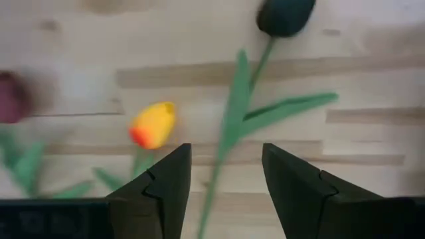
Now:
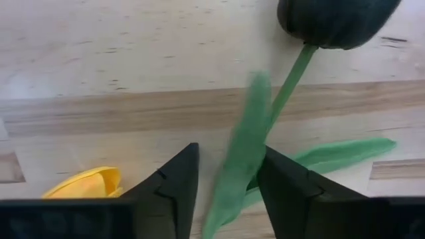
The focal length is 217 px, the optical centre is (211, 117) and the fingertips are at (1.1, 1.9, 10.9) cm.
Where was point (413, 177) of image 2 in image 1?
[356, 121]
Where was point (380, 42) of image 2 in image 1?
[323, 33]
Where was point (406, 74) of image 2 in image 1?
[342, 51]
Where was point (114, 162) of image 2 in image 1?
[172, 100]
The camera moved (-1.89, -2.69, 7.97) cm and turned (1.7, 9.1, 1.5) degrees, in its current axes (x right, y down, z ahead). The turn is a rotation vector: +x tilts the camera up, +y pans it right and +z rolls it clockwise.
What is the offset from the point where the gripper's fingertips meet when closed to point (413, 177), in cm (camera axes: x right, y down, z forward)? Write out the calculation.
Match in image 1: (356, 121)
Lens distortion: small
Corrected for the turn = (356, 121) rotated by (-1.7, -9.1, -1.5) degrees = (311, 124)
Shift in x = 311 − 413 = -102 px
Pixels from centre = 311 − 211 = 100 px
Depth = (focal length × move right − pixels from centre × move ahead) / shift = (217 × (-1.89) − 100 × 7.97) / (-102) = (-410.13 − 797) / (-102) = -1207.13 / (-102) = 11.8 cm
Right of the camera = (x − centre x) × depth / focal length = (413 − 211) × 11.8 / 217 = 11.0 cm
Down from the camera = (y − centre y) × depth / focal length = (177 − 117) × 11.8 / 217 = 3.3 cm
Offset = (right, down, depth) − fingertips = (11.0, 3.3, 11.8) − (1.1, 1.9, 10.9) = (9.9, 1.4, 0.9) cm
Would closing now pinch that exact spot? no
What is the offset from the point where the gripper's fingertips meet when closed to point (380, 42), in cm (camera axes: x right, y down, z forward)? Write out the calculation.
Match in image 1: (323, 33)
Lens distortion: small
Corrected for the turn = (323, 33) rotated by (-1.7, -9.1, -1.5) degrees = (279, 43)
Shift in x = 279 − 380 = -101 px
Pixels from centre = 279 − 211 = 68 px
Depth = (focal length × move right − pixels from centre × move ahead) / shift = (217 × (-1.89) − 68 × 7.97) / (-101) = (-410.13 − 541.96) / (-101) = -952.09 / (-101) = 9.4 cm
Right of the camera ≈ 7.5 cm
Down from the camera ≈ -3.3 cm
Offset = (right, down, depth) − fingertips = (7.5, -3.3, 9.4) − (1.1, 1.9, 10.9) = (6.4, -5.2, -1.5) cm
Would closing now pinch that exact spot? no
